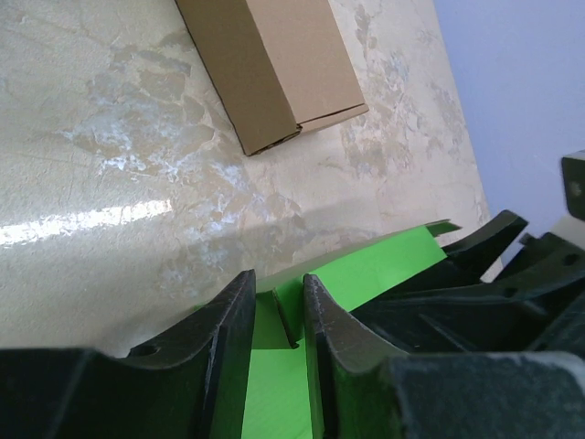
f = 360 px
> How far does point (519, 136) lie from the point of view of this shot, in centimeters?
61.2 cm.
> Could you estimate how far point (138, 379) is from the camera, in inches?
1.6 in.
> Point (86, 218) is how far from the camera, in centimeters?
16.7 cm.
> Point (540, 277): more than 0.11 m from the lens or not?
Yes.
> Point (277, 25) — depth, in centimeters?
21.2 cm.
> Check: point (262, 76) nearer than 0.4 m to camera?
Yes.
